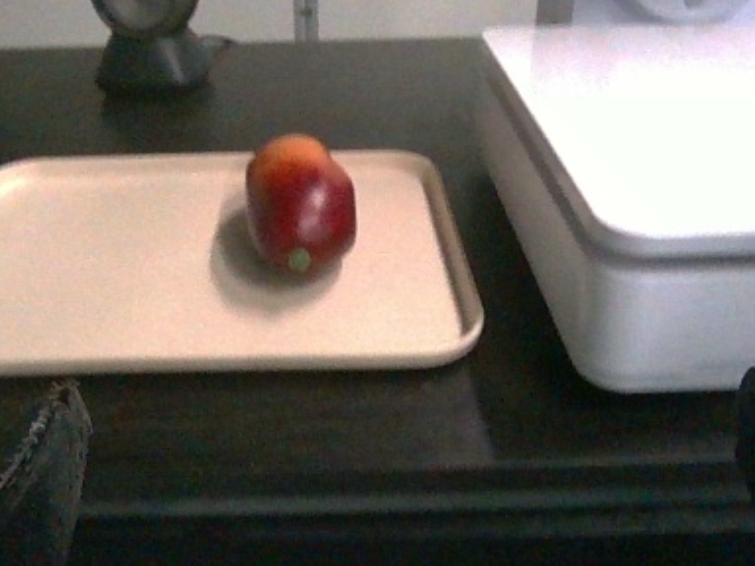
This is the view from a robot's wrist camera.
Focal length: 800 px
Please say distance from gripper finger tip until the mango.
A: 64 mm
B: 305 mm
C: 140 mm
B
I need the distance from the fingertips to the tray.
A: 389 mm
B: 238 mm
A
